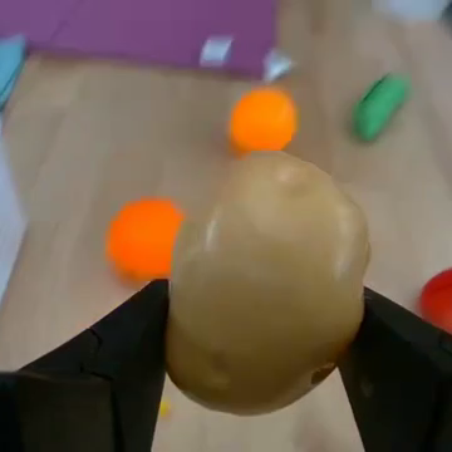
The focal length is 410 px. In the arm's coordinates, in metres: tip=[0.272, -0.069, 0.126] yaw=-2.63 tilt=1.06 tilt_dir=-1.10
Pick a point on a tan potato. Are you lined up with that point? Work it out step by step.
Tan potato: pixel (268, 279)
Going straight down, the gripper lands at: (252, 300)
Error right in the picture ≈ -0.003 m
Error up in the picture ≈ -0.016 m, after correcting for the viewing angle (in raw pixels, the point is above the landing spot)
Picture right, in the arm's axes = (cos(yaw), sin(yaw)) = (cos(-2.63), sin(-2.63)) = (-0.872, -0.490)
Picture up, in the arm's axes = (-sin(yaw), cos(yaw)) = (0.490, -0.872)
Move = error right * picture right + error up * picture up = -0.003 * (-0.872, -0.490) + (-0.016) * (0.490, -0.872) = (-0.005, 0.015) m
Target = tip + move = (0.272, -0.069) + (-0.005, 0.015) = (0.267, -0.054) m
Length of the move = sqrt((-0.005)^2 + 0.015^2) = 0.016 m
Lined up (within 0.02 m)? 0.016 < 0.02, so yes
